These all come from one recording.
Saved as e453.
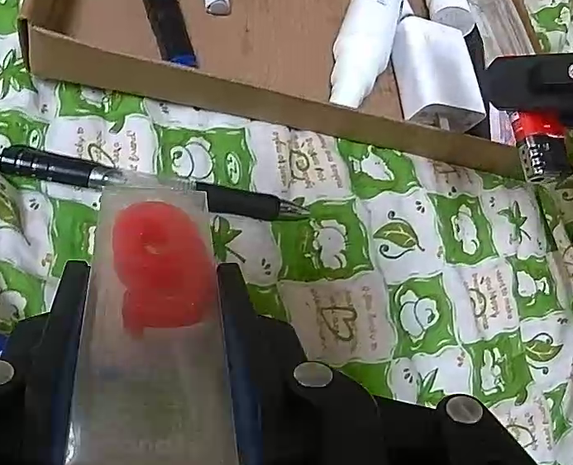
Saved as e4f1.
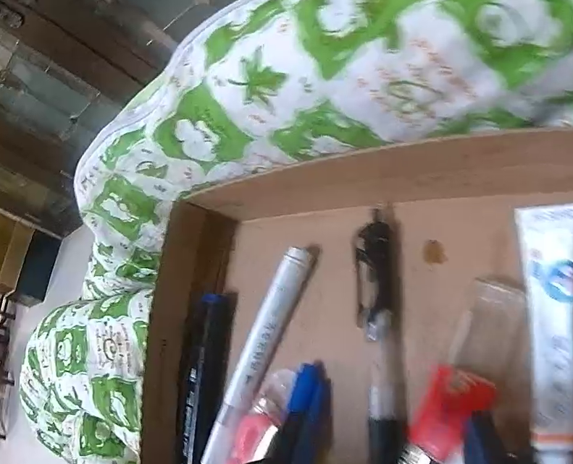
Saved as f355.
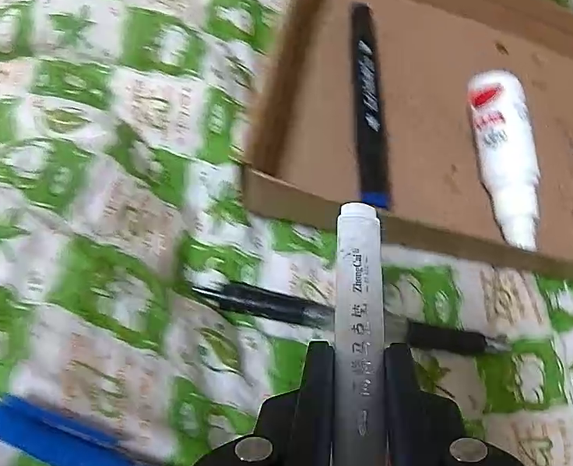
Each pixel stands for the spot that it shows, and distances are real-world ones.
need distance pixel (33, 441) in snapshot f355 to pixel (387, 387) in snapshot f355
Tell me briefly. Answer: Somewhere around 95mm.
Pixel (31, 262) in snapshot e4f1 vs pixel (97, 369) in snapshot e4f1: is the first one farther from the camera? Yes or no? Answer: Yes.
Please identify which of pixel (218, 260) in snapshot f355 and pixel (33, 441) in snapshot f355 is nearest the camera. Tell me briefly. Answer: That's pixel (33, 441) in snapshot f355.
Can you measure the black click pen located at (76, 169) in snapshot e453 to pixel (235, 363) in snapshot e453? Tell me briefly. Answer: Approximately 137mm.
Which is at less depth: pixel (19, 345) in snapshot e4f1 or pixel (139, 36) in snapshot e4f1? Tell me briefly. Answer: The closer one is pixel (139, 36) in snapshot e4f1.
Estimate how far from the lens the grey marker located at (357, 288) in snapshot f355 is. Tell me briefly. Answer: It's roughly 127mm from the lens.
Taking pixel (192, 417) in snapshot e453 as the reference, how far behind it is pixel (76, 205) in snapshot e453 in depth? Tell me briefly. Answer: Approximately 109mm.
